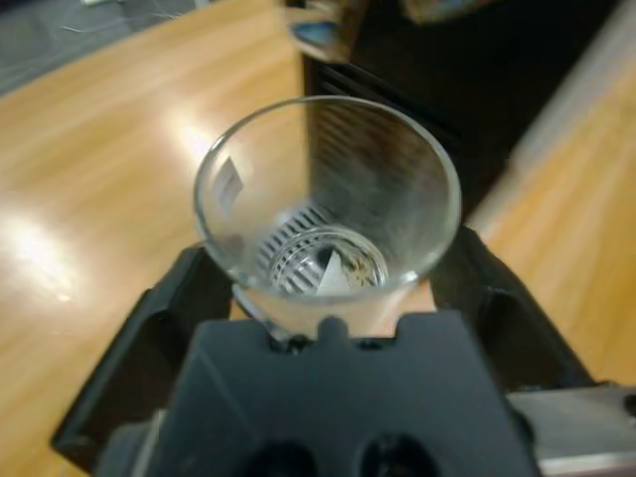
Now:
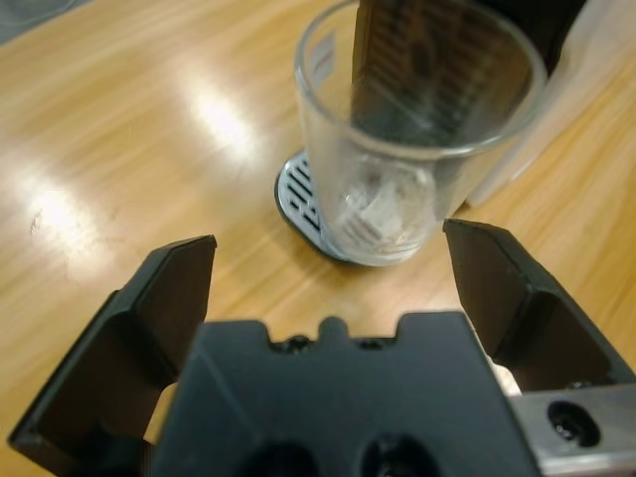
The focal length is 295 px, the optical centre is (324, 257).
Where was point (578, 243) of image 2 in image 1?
[555, 307]
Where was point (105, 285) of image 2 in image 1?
[51, 390]
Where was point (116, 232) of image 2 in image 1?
[65, 325]
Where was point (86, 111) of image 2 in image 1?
[40, 188]
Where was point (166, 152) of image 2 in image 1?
[121, 230]
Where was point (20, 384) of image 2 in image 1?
out of view
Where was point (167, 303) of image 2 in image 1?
on the gripper
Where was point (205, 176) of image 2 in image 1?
[162, 255]
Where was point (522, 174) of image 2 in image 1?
[491, 233]
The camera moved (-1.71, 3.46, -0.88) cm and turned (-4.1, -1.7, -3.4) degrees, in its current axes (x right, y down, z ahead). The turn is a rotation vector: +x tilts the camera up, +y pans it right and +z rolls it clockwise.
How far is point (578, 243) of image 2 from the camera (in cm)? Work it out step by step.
In image 1: (555, 307)
Lens distortion: small
Corrected for the turn = (555, 307) rotated by (4.1, 1.7, 3.4) degrees = (564, 300)
Shift in y = 300 − 243 = 57 px
Pixels from centre = 300 − 257 = 43 px
Depth = (focal length × move down − pixels from centre × move ahead) / shift = (295 × 3.46 − 43 × (-0.88)) / 57 = (1020.7 − (-37.84)) / 57 = 1058.54 / 57 = 18.6 cm
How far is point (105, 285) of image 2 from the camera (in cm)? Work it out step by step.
In image 1: (51, 390)
Lens distortion: small
Corrected for the turn = (51, 390) rotated by (4.1, 1.7, 3.4) degrees = (67, 347)
Shift in y = 347 − 285 = 62 px
Pixels from centre = 347 − 257 = 90 px
Depth = (focal length × move down − pixels from centre × move ahead) / shift = (295 × 3.46 − 90 × (-0.88)) / 62 = (1020.7 − (-79.2)) / 62 = 1099.9 / 62 = 17.7 cm
